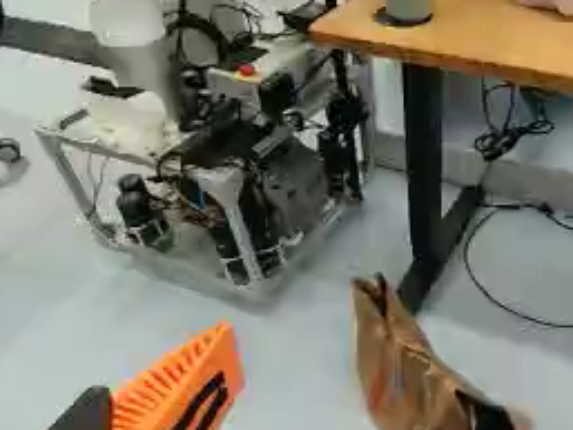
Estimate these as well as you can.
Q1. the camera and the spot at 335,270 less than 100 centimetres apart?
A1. No

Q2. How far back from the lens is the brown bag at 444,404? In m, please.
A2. 0.775 metres

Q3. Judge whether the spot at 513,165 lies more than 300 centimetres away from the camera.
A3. No

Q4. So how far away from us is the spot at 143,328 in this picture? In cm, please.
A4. 138.8 centimetres

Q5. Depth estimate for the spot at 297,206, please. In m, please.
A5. 1.345 metres

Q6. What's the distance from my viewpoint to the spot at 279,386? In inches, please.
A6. 46.0 inches

